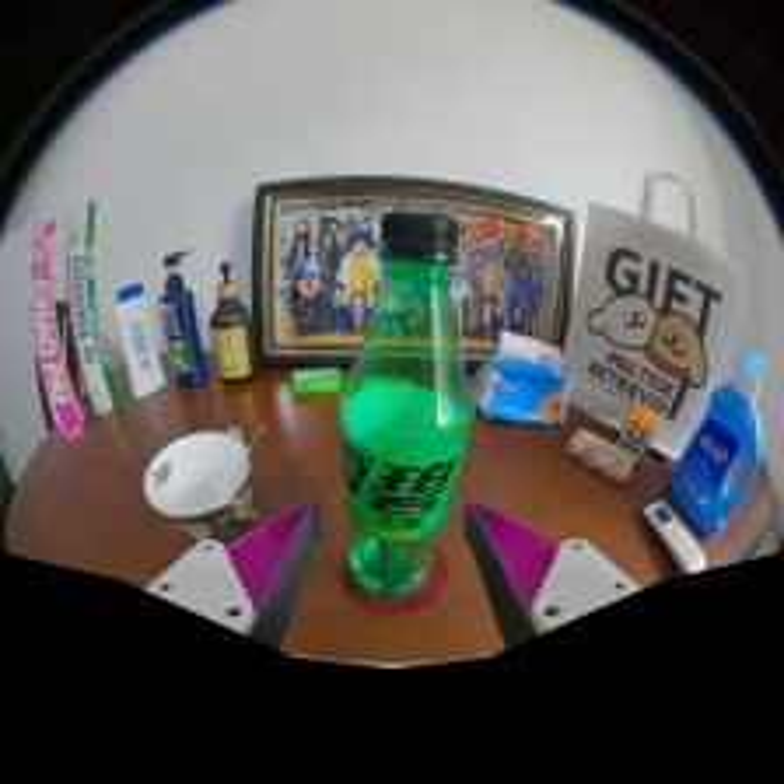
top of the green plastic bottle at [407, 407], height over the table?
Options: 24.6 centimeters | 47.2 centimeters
24.6 centimeters

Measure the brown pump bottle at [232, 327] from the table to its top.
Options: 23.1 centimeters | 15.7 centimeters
15.7 centimeters

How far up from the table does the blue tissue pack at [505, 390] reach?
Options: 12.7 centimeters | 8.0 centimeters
8.0 centimeters

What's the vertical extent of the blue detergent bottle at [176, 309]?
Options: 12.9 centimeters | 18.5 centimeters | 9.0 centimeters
18.5 centimeters

